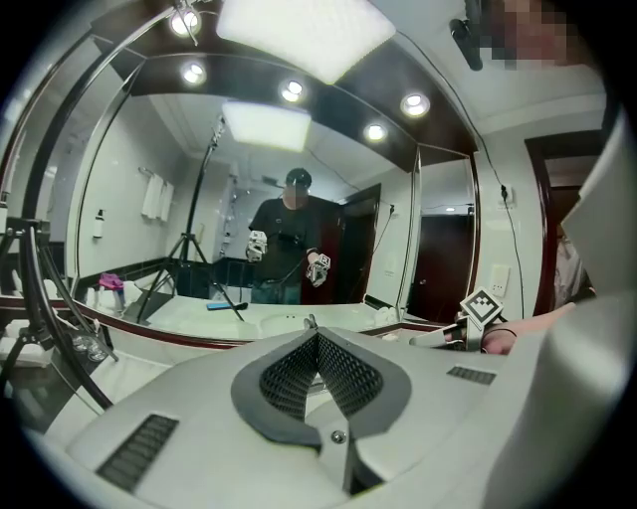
<question>What's nearer the camera in this picture, the spot at pixel (373, 361) or the spot at pixel (371, 212)?</question>
<answer>The spot at pixel (373, 361) is closer.</answer>
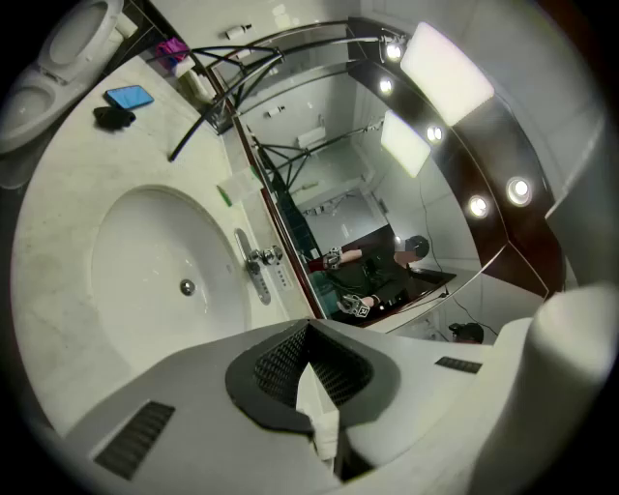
<question>What's nearer the camera in this picture, the spot at pixel (200, 220) or the spot at pixel (432, 241)?</question>
<answer>The spot at pixel (200, 220) is closer.</answer>
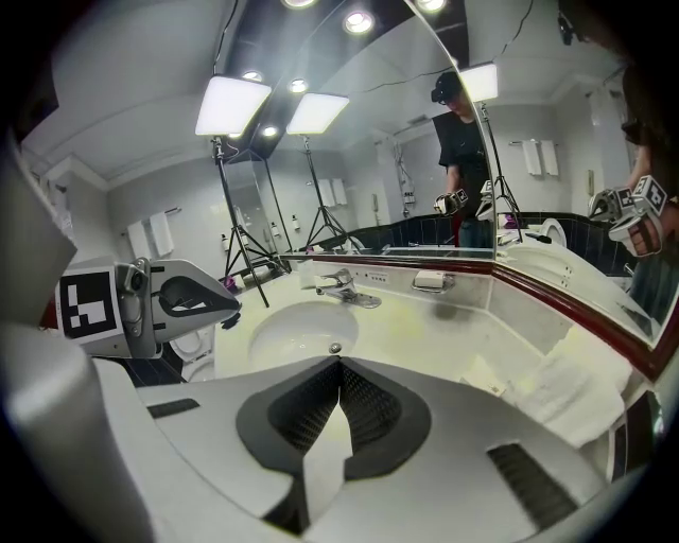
<question>What's nearer the camera in this picture, the spot at pixel (216, 269) or the spot at pixel (398, 139)?</question>
<answer>The spot at pixel (216, 269) is closer.</answer>
